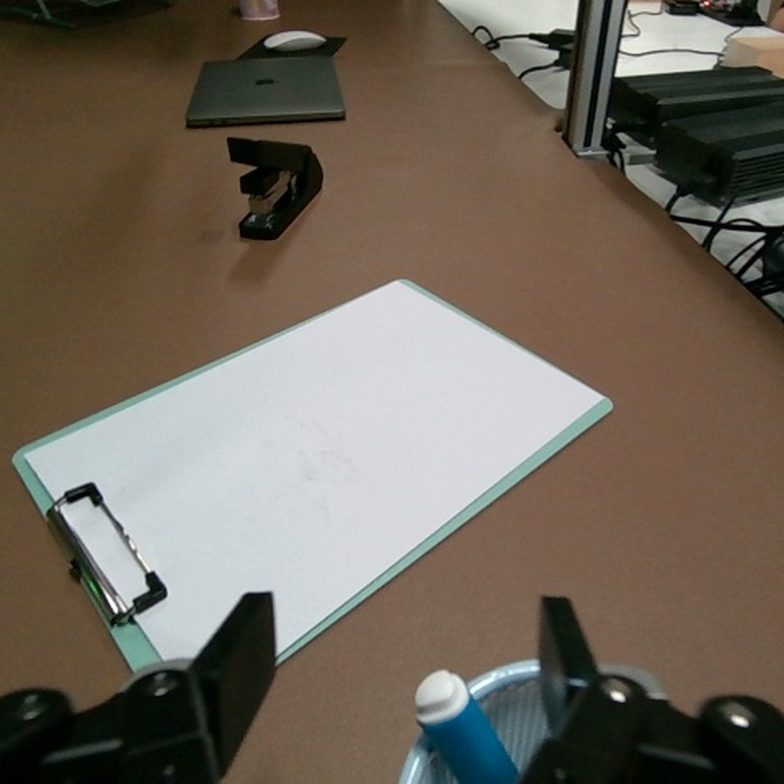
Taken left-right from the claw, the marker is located twelve millimetres right.
